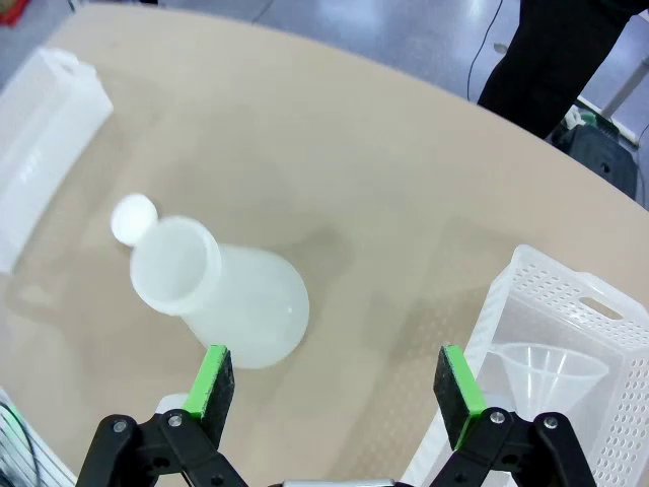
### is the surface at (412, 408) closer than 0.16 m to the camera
no

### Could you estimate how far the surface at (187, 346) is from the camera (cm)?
about 32.7 cm

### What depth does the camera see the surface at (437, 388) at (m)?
about 0.127 m

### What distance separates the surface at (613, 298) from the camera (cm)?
about 23.7 cm

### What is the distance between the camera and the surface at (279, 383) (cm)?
about 31.3 cm

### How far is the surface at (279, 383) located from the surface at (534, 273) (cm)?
about 24.1 cm

